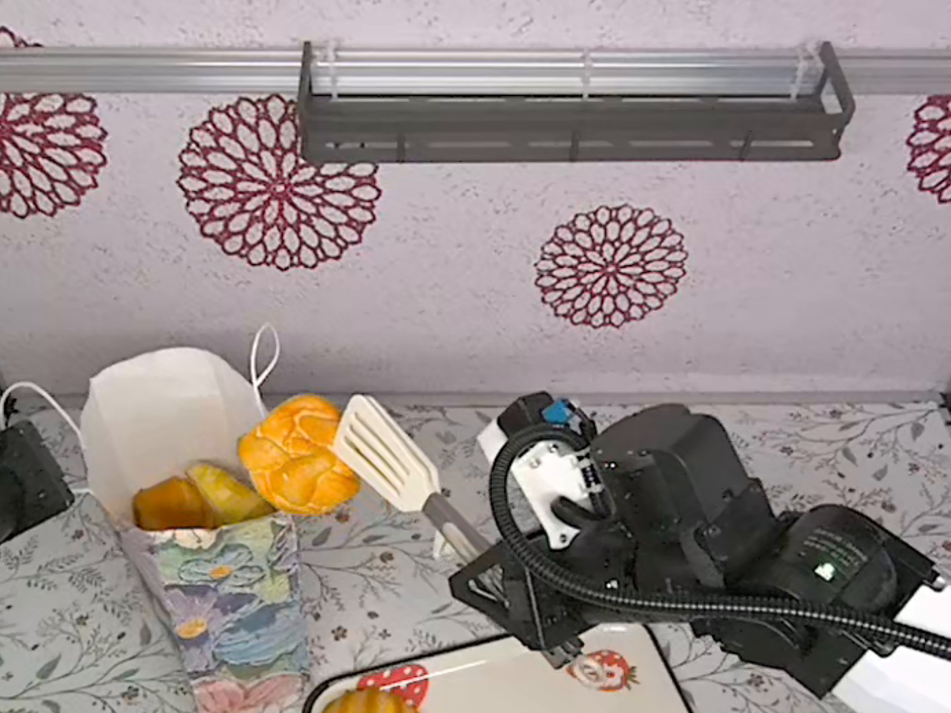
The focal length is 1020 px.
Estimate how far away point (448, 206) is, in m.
1.088
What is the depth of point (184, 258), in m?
1.127
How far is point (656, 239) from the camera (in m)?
1.121
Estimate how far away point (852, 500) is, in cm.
115.1
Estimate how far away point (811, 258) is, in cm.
113.8
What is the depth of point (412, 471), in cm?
69.3
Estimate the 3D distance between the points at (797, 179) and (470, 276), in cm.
35.9
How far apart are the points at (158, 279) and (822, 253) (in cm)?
73.9
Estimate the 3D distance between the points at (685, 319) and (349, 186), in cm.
42.6
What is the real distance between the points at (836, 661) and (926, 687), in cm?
3.9
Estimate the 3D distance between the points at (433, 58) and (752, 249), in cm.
42.4
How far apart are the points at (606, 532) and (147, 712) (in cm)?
56.6
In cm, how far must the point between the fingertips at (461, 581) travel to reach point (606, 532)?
12.9
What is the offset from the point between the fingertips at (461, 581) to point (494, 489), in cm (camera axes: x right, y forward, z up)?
1.4, -15.0, 6.1
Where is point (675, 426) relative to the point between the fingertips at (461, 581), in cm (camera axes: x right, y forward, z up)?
10.2, -18.7, 9.2
